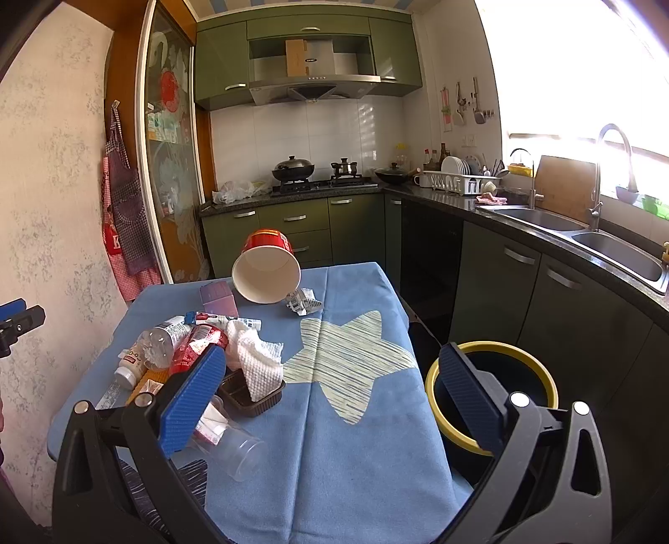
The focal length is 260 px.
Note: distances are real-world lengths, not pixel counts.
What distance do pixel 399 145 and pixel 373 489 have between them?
92.19 inches

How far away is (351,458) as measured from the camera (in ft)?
0.699

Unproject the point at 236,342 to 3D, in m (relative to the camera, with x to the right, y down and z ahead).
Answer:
(-0.128, 0.092, 0.322)

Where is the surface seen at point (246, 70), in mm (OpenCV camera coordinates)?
(-602, -1448, 1332)

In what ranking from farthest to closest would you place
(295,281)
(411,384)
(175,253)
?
(175,253), (295,281), (411,384)

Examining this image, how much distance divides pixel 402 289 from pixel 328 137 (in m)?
1.381

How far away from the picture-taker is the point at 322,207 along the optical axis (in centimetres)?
167.5

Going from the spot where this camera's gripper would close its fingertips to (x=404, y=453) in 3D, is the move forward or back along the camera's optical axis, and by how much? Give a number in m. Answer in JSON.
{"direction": "forward", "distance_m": 0.080}

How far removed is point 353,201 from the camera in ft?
5.542

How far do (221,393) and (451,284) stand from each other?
41.08 inches

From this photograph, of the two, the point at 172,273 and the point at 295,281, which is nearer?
the point at 295,281

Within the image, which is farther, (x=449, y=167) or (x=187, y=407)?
(x=449, y=167)

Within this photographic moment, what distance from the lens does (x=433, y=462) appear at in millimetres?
192

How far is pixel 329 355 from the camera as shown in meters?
0.365

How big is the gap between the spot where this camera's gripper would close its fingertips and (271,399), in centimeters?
19.4

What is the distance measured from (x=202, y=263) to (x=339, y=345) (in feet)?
4.897

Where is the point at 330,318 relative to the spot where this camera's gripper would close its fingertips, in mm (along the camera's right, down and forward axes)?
(-4, 42, 325)

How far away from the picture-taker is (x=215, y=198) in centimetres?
173.7

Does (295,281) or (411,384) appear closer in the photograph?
(411,384)

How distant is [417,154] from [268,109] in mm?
1309

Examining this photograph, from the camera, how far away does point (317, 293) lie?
0.538m

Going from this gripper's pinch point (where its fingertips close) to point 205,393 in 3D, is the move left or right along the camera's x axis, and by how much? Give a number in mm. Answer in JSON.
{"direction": "left", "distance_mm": 50}

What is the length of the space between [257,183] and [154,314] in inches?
64.87

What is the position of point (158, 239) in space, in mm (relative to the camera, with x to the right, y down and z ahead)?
(-799, -162, 987)

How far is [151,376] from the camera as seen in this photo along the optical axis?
288mm

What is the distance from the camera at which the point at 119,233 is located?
938mm

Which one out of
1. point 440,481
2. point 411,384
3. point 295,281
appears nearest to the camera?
point 440,481
